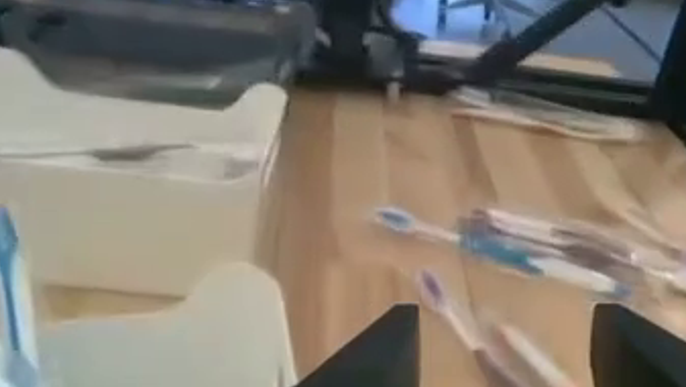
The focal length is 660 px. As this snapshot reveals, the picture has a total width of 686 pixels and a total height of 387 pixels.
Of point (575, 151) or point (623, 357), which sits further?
point (575, 151)

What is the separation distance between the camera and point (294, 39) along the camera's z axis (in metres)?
0.585

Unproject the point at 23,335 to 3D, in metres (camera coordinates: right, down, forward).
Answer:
(-0.121, 0.055, 0.275)

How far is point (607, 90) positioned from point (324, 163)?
1.171ft

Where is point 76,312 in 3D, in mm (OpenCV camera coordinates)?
(-138, 63, 374)

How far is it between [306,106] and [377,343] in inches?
21.87

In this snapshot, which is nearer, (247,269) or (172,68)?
(247,269)

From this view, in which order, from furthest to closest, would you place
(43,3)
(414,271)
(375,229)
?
(43,3) > (375,229) > (414,271)

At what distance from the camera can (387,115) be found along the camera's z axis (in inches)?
25.08

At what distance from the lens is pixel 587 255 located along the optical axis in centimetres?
45.3

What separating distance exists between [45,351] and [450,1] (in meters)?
3.616

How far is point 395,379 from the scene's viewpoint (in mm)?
77

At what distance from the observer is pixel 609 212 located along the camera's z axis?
1.684 feet

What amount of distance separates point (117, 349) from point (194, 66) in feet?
1.356

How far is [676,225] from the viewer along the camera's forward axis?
506 mm

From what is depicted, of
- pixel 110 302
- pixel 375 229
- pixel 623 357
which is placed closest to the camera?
pixel 623 357

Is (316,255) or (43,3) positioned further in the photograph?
(43,3)

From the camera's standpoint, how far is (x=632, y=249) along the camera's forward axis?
463 mm

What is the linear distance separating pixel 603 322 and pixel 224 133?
0.377 metres

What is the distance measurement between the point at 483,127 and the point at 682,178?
19.6 centimetres

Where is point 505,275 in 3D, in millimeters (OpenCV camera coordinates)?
(109, 55, 428)

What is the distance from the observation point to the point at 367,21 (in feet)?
2.168

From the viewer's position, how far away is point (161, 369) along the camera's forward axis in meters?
0.302
